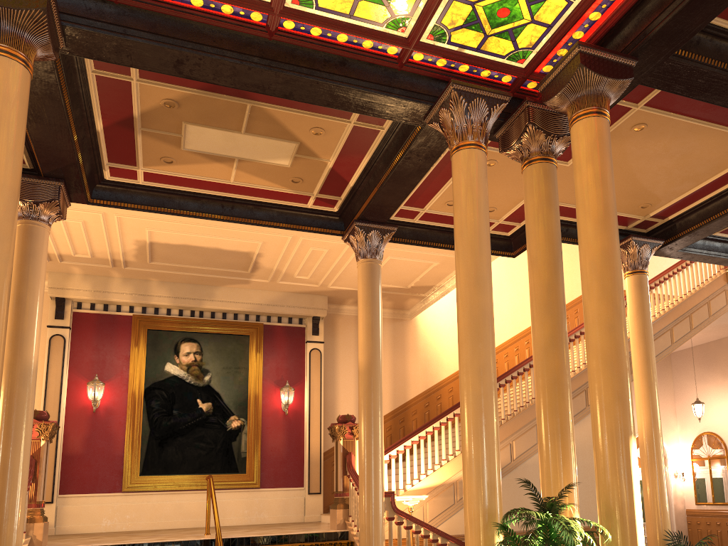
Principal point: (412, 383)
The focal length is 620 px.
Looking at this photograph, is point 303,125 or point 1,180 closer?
point 1,180

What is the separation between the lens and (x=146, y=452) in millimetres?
11878

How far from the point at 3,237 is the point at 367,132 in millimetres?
4123

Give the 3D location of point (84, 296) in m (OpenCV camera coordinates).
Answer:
(-6.18, -1.62, 11.62)

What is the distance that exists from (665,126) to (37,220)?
296 inches

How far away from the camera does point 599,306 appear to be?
5.27 metres

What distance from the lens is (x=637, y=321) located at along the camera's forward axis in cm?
968

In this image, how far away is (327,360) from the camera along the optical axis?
13.8 metres

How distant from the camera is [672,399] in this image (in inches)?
685

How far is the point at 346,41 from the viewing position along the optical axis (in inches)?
225

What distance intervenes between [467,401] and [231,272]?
304 inches

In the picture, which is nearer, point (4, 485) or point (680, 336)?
point (4, 485)

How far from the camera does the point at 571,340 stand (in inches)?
459

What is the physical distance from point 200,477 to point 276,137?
7.26 meters

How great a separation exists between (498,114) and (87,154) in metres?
4.81

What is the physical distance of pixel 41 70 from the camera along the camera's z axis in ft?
18.2

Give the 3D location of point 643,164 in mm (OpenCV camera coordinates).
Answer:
(2995, -2879, 8143)

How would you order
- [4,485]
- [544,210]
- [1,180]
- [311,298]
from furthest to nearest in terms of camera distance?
[311,298] → [4,485] → [544,210] → [1,180]

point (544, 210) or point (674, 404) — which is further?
point (674, 404)

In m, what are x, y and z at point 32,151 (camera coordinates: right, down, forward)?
(-4.48, -2.71, 7.22)

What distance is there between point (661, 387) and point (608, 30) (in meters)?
13.3

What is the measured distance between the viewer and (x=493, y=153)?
305 inches

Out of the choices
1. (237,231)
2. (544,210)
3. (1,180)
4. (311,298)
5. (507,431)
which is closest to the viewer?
(1,180)
